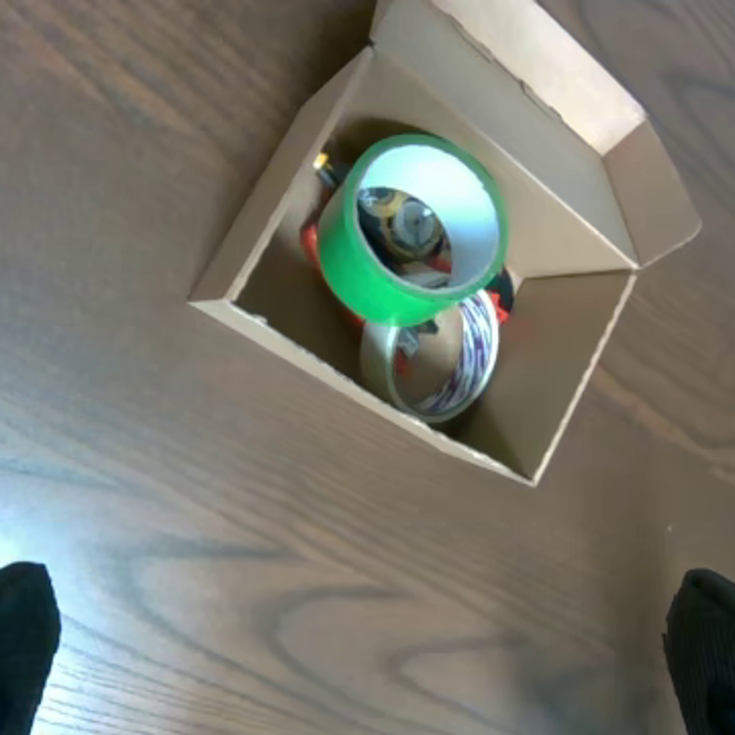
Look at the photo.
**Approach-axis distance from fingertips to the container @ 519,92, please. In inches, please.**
15.3 in forward.

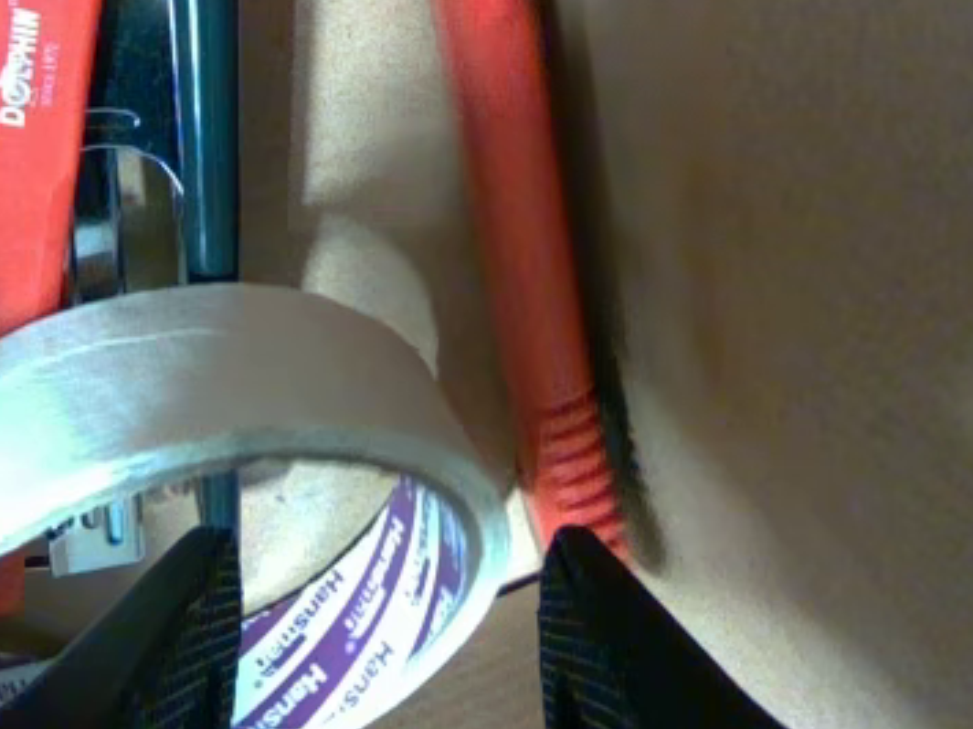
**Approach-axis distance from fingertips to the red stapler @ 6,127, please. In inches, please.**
0.8 in forward.

